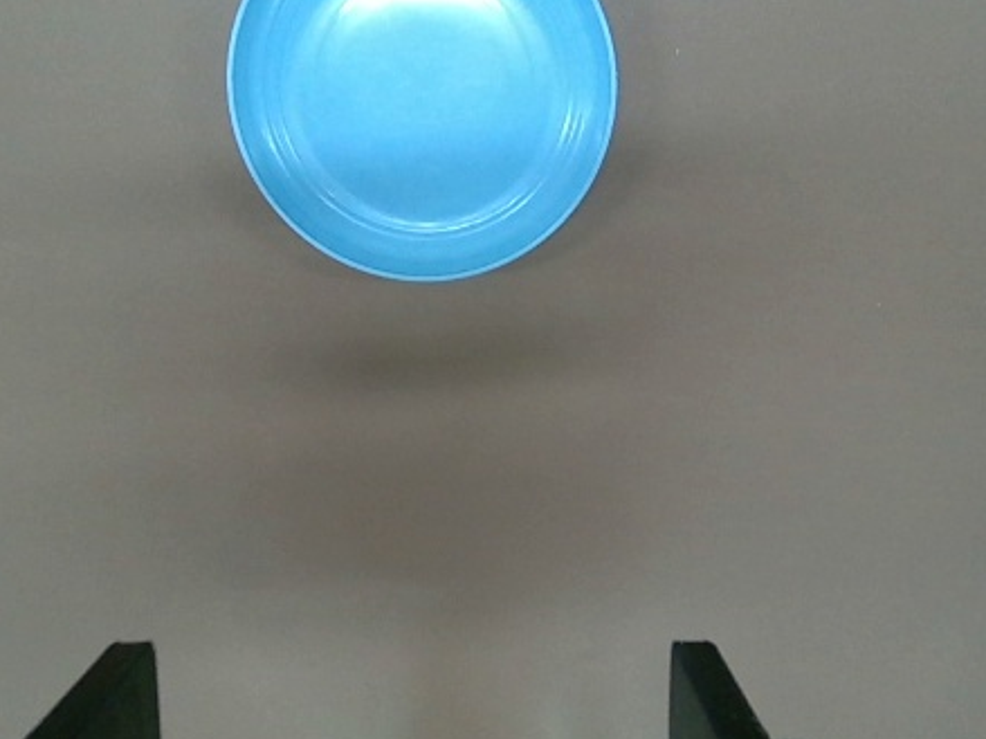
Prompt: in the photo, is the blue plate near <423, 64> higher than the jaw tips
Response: Yes

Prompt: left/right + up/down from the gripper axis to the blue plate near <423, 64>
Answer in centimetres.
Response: Left: 1.6 centimetres and up: 17.6 centimetres

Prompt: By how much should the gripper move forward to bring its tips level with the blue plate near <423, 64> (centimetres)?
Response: About 30.7 centimetres

